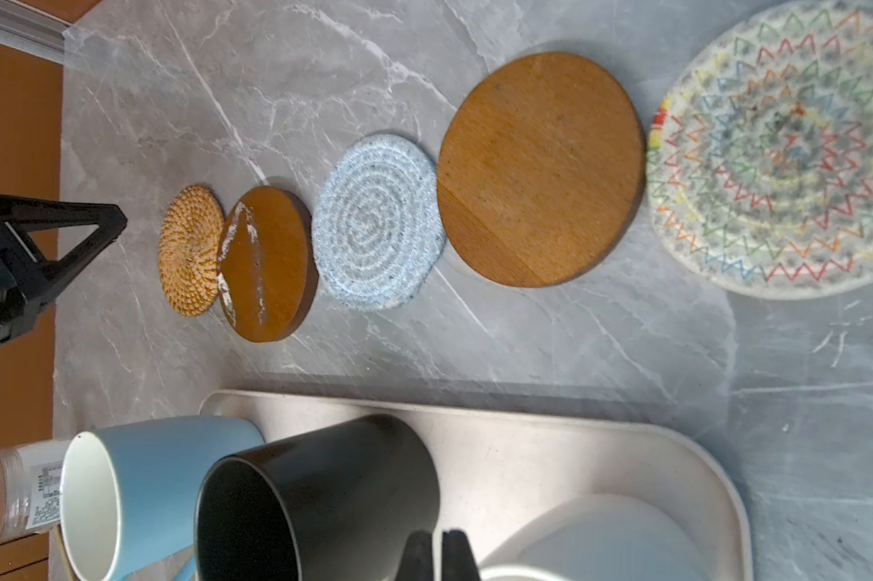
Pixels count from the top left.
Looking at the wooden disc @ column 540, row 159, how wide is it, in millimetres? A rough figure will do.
Maybe 107 mm.

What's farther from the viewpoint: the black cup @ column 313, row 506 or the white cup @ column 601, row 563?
The black cup.

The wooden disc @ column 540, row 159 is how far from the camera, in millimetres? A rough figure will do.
Depth: 234 mm.

